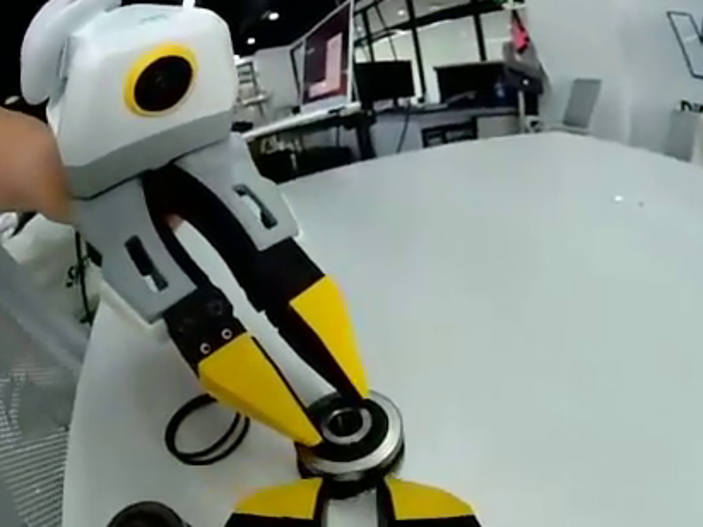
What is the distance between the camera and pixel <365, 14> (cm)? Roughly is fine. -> Pixel <365, 14> sits about 378 centimeters away.
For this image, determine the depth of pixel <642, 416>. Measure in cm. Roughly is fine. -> The camera is 11 centimeters from pixel <642, 416>.
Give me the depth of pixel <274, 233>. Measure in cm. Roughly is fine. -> That's 14 centimeters.
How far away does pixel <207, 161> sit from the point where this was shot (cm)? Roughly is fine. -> 14 centimeters from the camera.
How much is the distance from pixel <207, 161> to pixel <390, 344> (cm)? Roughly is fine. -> Estimated: 13 centimeters.
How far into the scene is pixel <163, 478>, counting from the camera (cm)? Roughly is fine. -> I'd say 13 centimeters.
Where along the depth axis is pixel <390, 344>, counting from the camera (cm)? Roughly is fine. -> The camera is 19 centimeters from pixel <390, 344>.
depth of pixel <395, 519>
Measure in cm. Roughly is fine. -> Roughly 8 centimeters from the viewpoint.
